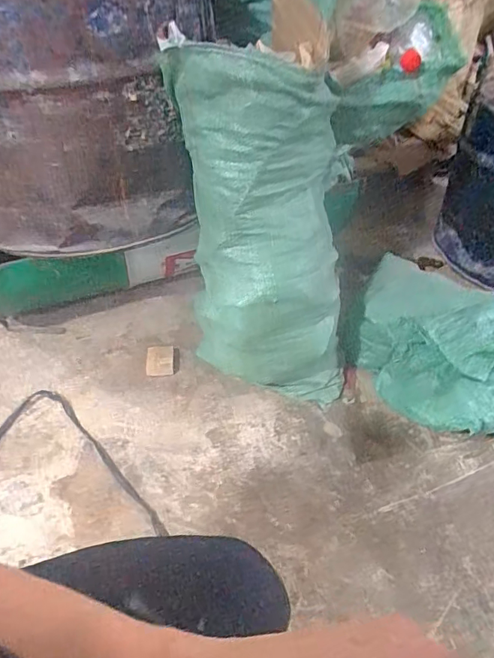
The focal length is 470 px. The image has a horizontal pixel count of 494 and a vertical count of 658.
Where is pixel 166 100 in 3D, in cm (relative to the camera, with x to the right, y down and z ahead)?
(-13.1, -37.1, 78.2)

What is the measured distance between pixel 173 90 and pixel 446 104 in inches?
42.97

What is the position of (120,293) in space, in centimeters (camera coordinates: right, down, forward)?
(-33.5, -9.0, 123.4)

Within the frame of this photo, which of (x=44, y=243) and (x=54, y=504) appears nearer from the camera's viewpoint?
(x=54, y=504)

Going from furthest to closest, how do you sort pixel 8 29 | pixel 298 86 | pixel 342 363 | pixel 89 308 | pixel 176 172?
pixel 89 308 > pixel 342 363 > pixel 176 172 > pixel 8 29 > pixel 298 86

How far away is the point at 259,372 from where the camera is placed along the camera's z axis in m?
0.892

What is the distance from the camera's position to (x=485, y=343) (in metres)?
0.867

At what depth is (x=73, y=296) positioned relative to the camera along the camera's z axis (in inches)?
44.23

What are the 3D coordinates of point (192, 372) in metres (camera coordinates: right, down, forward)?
(-0.120, 0.097, 1.025)

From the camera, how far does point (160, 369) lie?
40.35 inches

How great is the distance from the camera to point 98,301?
1232mm

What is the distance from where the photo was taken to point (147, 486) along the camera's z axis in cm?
82.4

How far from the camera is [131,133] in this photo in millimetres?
832

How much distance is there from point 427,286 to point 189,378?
547 mm

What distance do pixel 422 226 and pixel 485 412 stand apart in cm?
102.6

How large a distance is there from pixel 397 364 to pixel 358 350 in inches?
3.81

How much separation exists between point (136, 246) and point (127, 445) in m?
0.391

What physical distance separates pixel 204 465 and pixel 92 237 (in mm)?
479

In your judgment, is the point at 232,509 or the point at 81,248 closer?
the point at 232,509

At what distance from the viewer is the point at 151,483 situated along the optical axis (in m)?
0.829

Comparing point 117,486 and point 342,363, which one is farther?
point 342,363

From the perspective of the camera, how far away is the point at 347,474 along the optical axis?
84.4cm

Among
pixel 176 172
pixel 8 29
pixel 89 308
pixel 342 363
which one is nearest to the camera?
pixel 8 29
